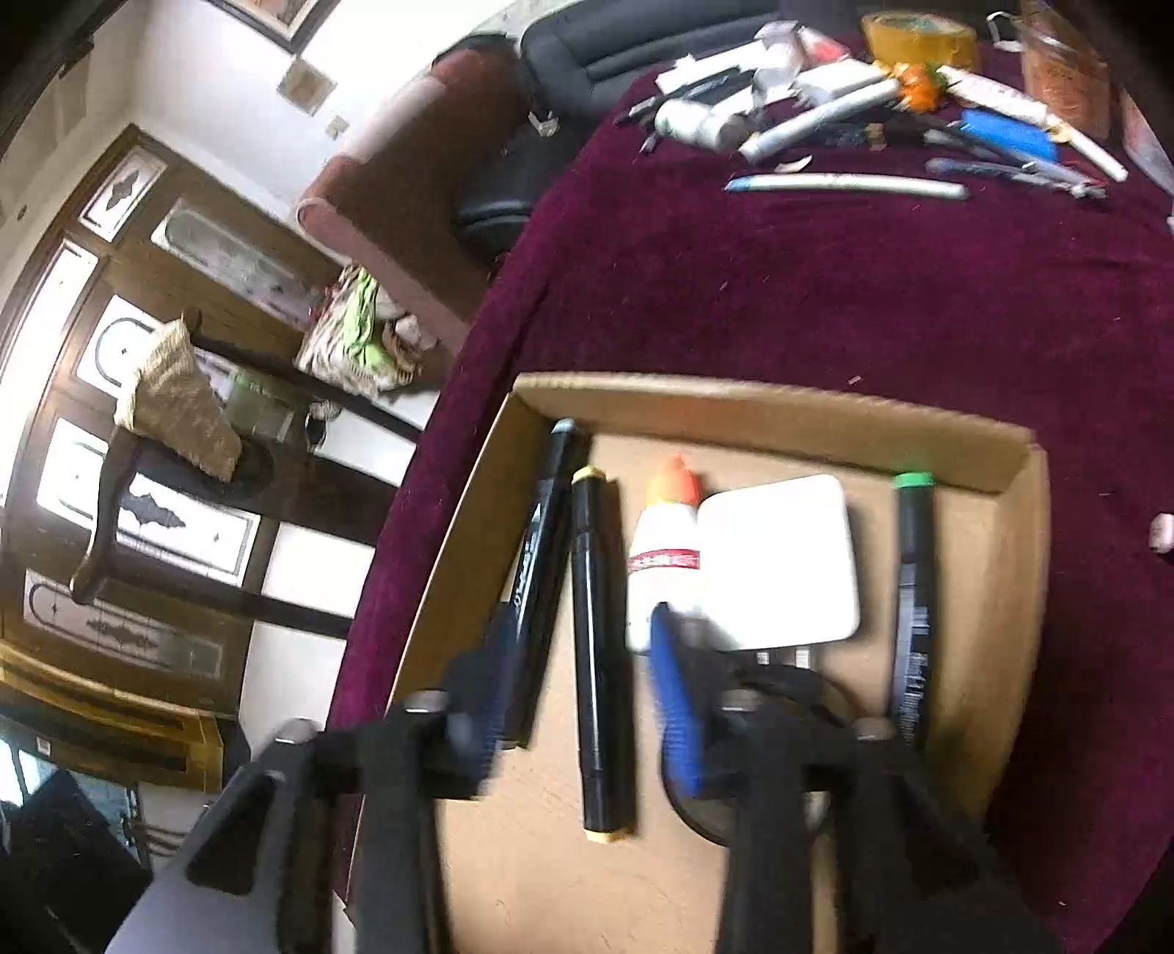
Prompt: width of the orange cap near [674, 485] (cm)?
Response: 1.6 cm.

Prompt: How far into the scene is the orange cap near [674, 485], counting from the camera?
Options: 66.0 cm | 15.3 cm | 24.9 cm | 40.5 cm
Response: 15.3 cm

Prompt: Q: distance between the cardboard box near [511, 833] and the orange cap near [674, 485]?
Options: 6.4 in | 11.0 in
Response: 6.4 in

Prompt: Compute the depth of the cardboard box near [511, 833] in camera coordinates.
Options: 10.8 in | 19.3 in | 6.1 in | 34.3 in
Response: 6.1 in

